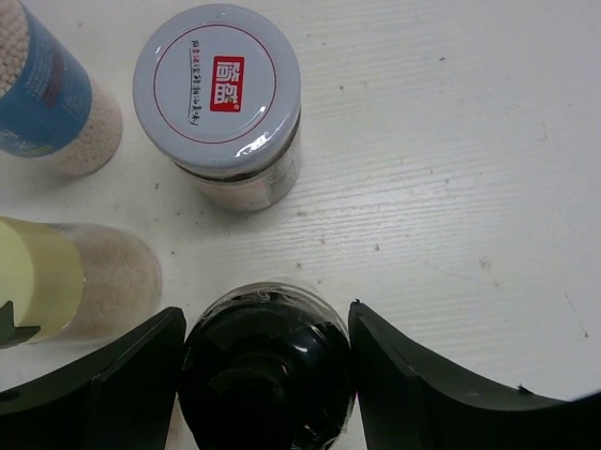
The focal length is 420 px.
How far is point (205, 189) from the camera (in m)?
0.197
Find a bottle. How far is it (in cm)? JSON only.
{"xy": [268, 391], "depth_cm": 10.4}
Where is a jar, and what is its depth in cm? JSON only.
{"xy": [218, 74], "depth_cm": 15.1}
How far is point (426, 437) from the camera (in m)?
0.072
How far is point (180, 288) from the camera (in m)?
0.243
